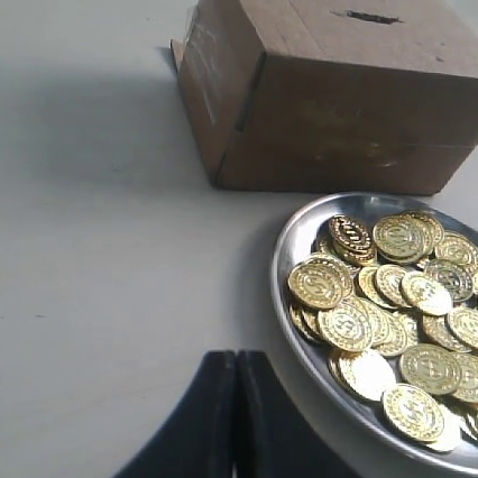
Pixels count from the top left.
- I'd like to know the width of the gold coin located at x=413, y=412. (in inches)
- The gold coin located at x=413, y=412: about 1.3 inches.
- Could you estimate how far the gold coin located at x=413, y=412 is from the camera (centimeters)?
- Approximately 28.8 centimeters.
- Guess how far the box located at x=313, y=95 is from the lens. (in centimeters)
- Looks like 33.8 centimeters.
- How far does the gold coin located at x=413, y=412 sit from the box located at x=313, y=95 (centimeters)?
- Estimated: 19.0 centimeters.
